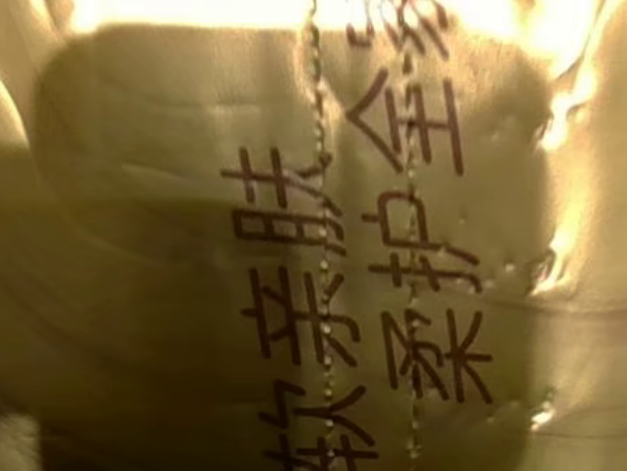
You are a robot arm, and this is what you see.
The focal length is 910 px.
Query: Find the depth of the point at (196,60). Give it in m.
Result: 0.066
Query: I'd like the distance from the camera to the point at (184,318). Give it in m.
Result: 0.069
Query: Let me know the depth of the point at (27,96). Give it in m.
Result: 0.067
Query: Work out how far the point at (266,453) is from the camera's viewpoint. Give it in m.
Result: 0.070
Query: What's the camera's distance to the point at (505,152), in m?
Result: 0.069
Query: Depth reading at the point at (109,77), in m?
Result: 0.066
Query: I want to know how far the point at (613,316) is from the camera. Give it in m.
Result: 0.071
